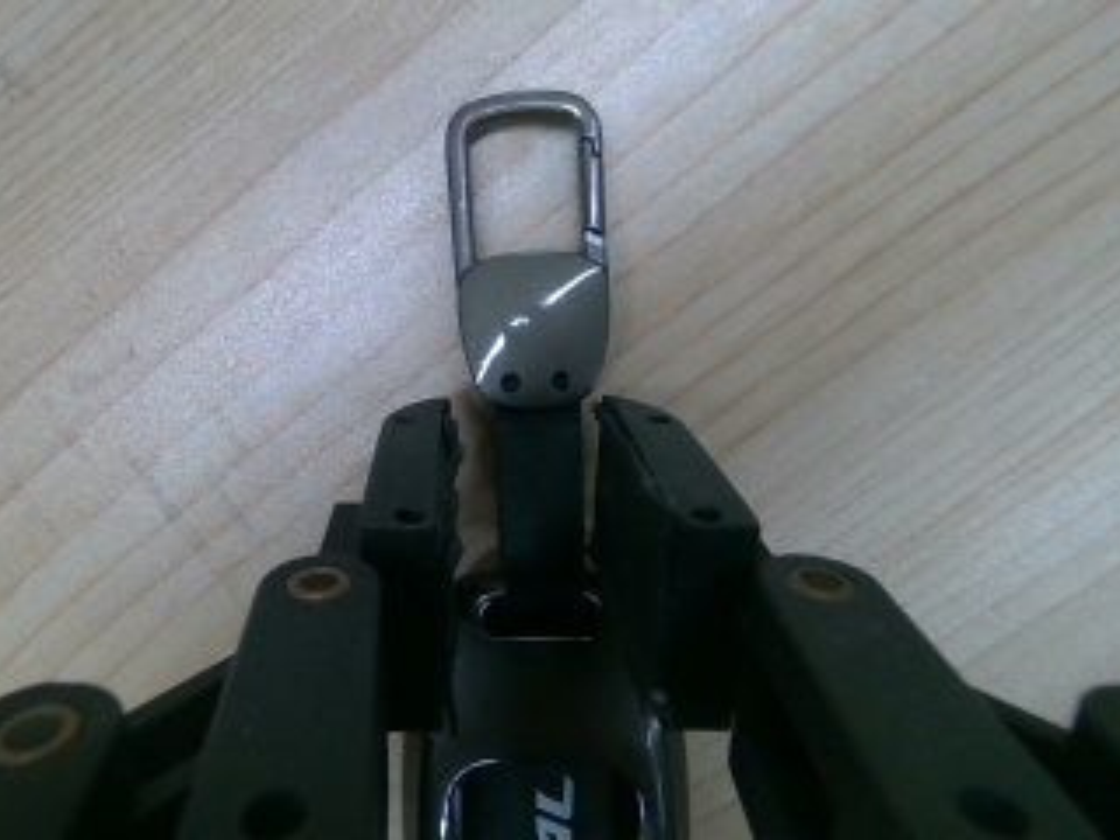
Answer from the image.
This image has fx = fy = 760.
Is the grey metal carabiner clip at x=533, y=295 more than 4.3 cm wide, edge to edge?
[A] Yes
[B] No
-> [B] No
